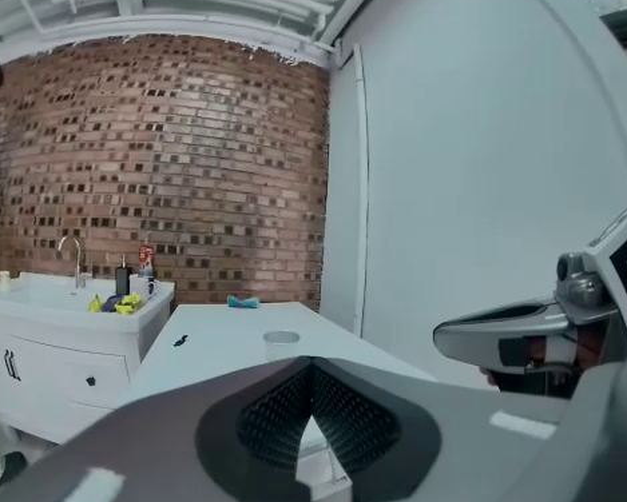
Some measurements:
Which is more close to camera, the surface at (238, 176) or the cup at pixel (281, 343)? cup at pixel (281, 343)
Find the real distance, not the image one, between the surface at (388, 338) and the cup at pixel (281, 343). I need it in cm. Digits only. 53.7
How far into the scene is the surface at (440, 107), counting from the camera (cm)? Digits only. 55.6
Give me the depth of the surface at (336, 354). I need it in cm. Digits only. 48.9
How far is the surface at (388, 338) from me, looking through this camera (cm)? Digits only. 72.9
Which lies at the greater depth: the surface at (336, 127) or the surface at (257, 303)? surface at (336, 127)
